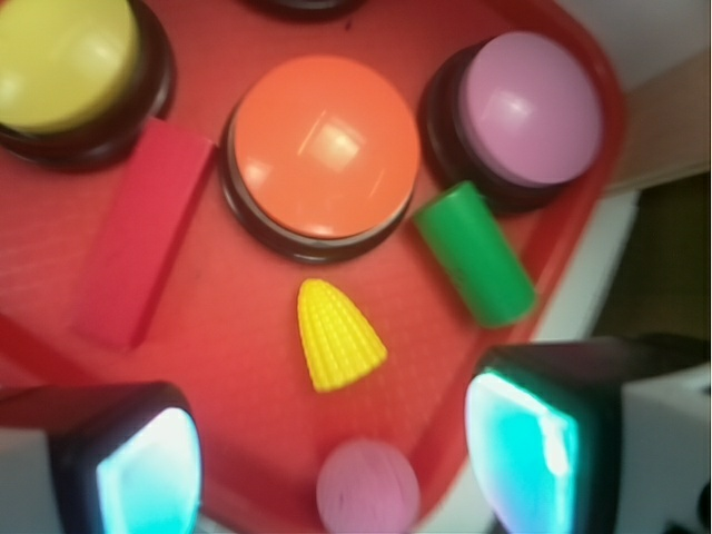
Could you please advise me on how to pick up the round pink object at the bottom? Grip it gently on opposite sides so that it doesn't roll away.
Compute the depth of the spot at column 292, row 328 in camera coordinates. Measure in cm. 16.7
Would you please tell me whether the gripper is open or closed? The gripper is open.
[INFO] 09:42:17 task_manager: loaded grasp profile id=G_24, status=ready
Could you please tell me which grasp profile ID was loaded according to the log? G_24
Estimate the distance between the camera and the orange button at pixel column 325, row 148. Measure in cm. 13.7
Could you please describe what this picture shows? A red tray holds several coloured push buttons, a few toy blocks, a yellow toy corn cob and a pink ball, with two gripper fingers visible at the bottom.
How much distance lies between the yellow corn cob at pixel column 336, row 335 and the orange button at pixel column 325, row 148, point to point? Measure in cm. 7.2
